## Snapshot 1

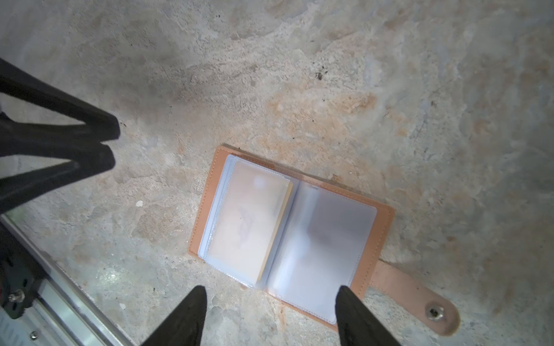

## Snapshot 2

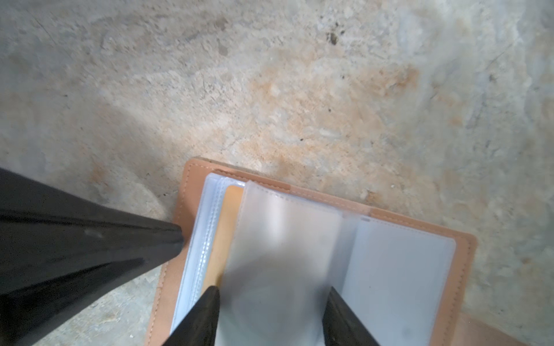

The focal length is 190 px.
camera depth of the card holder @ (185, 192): 10.8 cm
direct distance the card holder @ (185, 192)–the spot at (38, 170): 8.3 cm
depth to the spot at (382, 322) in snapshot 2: 10.4 cm
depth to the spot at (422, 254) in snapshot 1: 15.1 cm
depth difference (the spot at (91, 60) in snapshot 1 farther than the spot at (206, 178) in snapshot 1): 3.0 cm
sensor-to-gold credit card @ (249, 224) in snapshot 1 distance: 16.9 cm
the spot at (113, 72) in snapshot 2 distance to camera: 10.6 cm
